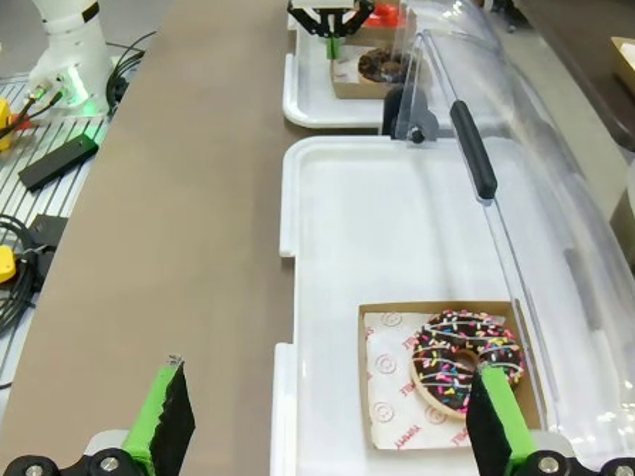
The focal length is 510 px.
<question>Estimate the extra distance from the camera to pixel (560,98) compared with pixel (520,142). Report lengths in cm.</question>
<answer>189.1 centimetres.</answer>
<question>How far apart are pixel (215,263) and pixel (520,142) in real space, point to point? Report lengths in cm.</question>
<answer>31.4 centimetres.</answer>
<question>Relative to the camera, is pixel (213,374) nearer than pixel (273,222)? Write 1 for yes and 0 for no.</question>
<answer>1</answer>
<question>What's the spatial distance between pixel (213,374) and pixel (273,222)? Report lengths in cm.</question>
<answer>18.5 centimetres.</answer>
